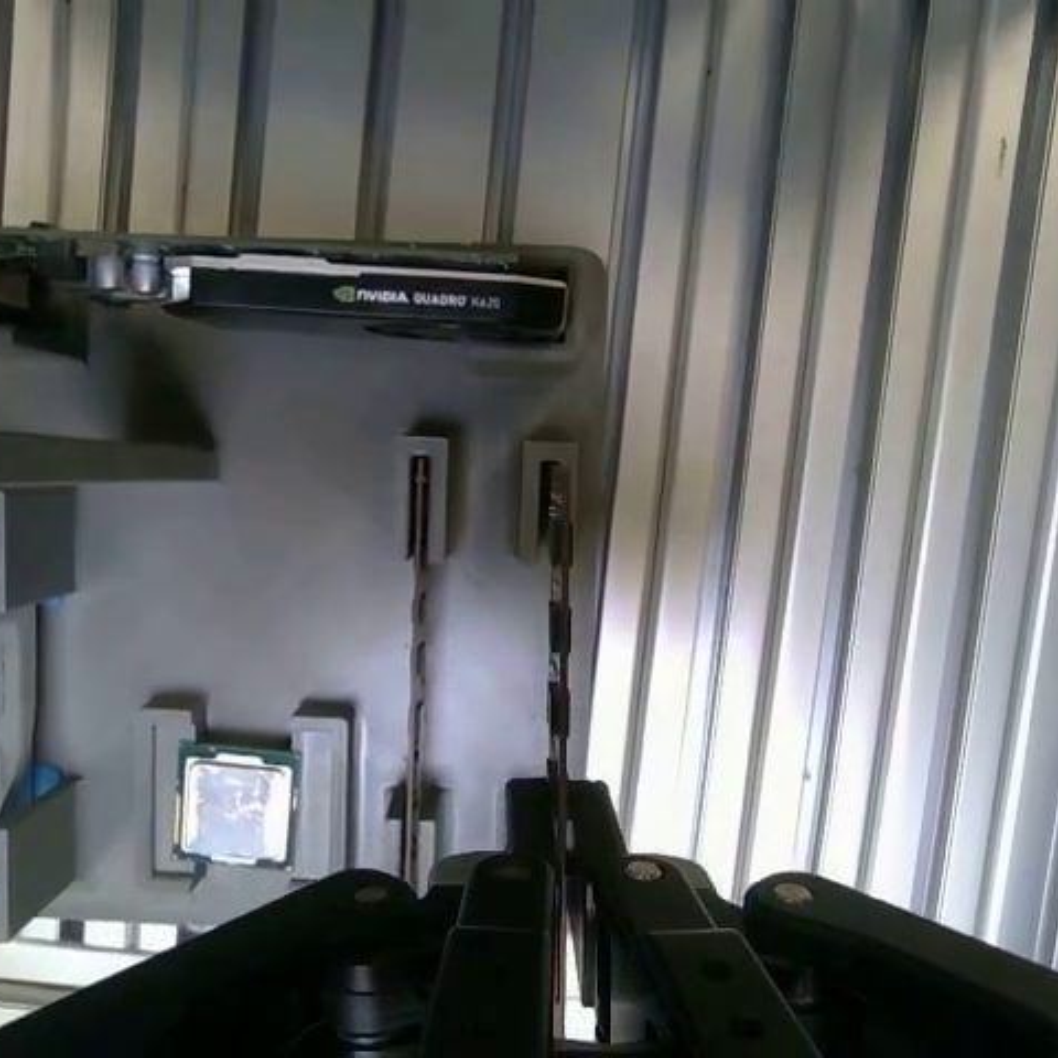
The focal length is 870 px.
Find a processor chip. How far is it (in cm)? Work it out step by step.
Position in the image: (234, 792)
Edges: (179, 802), (294, 807)
Span in pixels = √((294 - 179)² + (807 - 802)²) = 115 px
Actual span ≈ 3.5 cm
Depth = focal length · actual span / span in pixels = 870 · 3.5 / 115 = 26.5 cm
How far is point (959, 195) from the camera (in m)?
0.26
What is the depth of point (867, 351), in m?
0.26
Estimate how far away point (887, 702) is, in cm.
27.4
